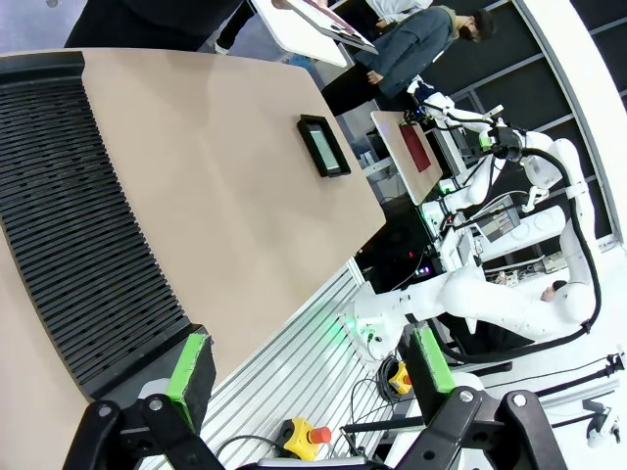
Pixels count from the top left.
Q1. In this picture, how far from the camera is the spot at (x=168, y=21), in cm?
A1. 59.2 cm

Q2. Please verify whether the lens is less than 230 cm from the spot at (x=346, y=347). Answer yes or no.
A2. yes

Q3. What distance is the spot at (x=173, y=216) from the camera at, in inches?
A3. 20.4 in

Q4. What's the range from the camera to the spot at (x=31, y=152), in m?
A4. 0.334 m

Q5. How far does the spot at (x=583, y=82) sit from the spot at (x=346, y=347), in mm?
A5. 4463 mm

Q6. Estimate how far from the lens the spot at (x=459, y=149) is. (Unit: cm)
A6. 452.2 cm

